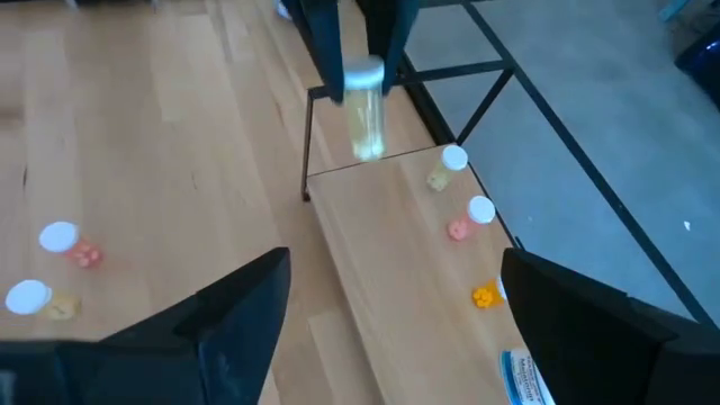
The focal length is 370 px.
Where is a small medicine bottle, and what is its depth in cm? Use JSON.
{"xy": [363, 71], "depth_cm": 20.4}
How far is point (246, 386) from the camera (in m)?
0.078
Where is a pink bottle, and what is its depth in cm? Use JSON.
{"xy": [478, 215], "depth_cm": 34.4}
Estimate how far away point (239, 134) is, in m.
0.461
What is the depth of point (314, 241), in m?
0.413
